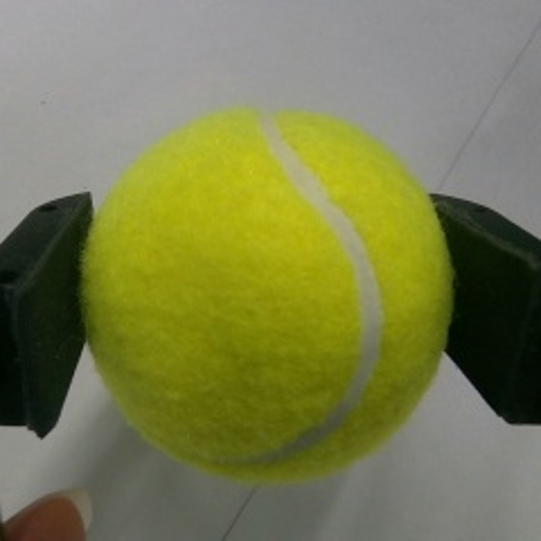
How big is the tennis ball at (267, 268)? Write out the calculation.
Actual size ≈ 6.4 cm
Edges: (267, 113), (267, 481)
Size in the image = 481 - 113 = 368 px
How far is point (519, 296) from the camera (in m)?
0.079
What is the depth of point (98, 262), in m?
0.088
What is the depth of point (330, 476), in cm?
14.3
